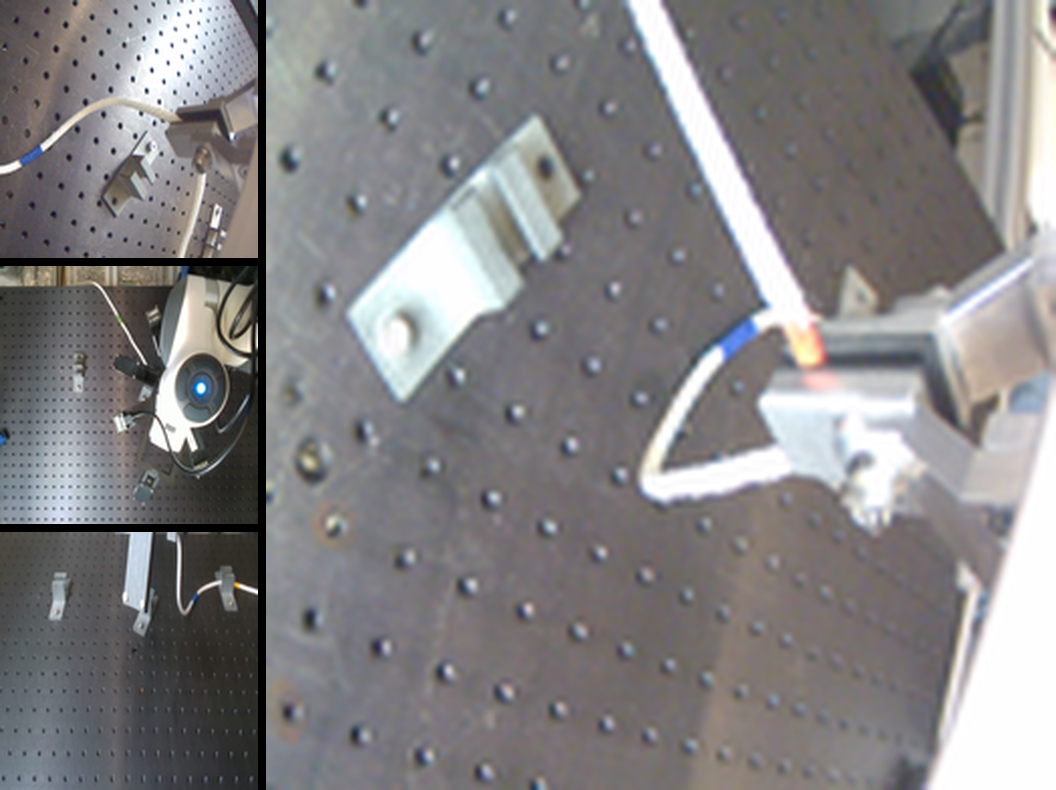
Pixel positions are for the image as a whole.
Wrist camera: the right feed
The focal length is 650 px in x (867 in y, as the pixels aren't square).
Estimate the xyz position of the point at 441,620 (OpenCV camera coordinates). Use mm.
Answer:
(-74, 59, 212)

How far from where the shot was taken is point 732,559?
29.6 cm

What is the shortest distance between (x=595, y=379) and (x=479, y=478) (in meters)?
0.055

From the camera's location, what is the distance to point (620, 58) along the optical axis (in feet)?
0.842

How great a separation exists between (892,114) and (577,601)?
0.978 feet

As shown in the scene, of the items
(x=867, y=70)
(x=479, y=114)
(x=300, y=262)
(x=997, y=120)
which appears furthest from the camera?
(x=997, y=120)

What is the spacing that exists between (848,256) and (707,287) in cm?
11.0

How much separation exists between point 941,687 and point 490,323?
389 mm

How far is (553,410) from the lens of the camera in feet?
0.784

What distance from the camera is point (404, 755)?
0.202 m

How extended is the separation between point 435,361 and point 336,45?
0.288 ft

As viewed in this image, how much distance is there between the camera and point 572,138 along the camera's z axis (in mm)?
241

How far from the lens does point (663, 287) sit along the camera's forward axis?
0.269m

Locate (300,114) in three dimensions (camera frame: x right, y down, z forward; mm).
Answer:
(-114, -67, 181)

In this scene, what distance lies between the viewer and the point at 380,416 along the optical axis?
0.200 metres

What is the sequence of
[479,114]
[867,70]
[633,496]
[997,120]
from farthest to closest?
[997,120] → [867,70] → [633,496] → [479,114]

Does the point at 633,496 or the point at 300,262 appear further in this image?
the point at 633,496

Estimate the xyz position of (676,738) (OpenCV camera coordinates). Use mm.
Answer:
(9, 116, 277)

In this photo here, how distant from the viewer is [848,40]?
0.355 m

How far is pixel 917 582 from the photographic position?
403 mm

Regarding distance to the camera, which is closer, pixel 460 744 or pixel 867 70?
pixel 460 744

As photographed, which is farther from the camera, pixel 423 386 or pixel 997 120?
pixel 997 120

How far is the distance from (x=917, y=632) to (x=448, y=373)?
1.108 feet
